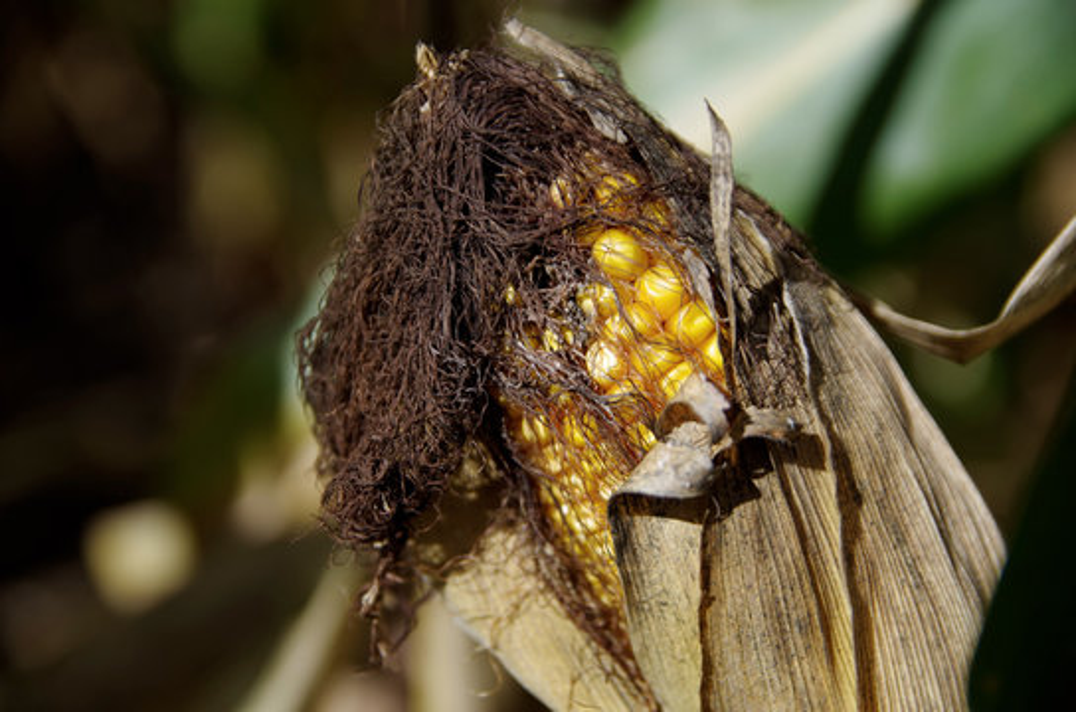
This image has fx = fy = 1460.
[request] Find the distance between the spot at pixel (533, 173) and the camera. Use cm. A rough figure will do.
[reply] 24 cm
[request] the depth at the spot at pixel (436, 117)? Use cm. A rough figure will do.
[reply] 24 cm
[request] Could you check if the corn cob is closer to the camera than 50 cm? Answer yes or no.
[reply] yes
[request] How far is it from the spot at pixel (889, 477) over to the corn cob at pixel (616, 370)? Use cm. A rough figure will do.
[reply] 5 cm
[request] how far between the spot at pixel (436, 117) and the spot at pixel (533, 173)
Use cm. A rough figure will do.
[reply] 2 cm
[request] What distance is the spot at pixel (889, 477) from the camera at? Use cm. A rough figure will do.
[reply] 23 cm
